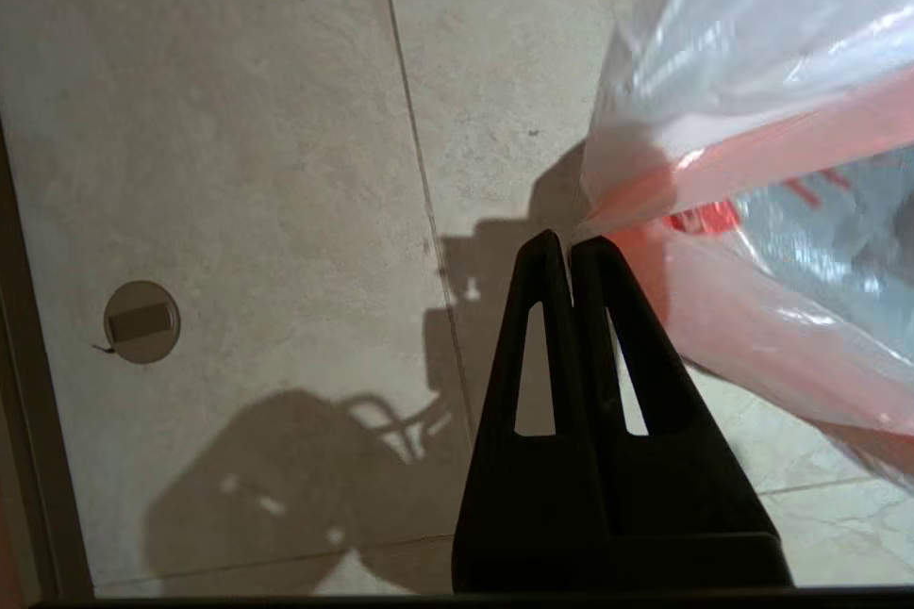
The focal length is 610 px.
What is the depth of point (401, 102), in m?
0.41
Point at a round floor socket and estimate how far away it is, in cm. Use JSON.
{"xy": [141, 320], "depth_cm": 43.1}
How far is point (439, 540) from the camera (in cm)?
41.5
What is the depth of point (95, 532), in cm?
44.6
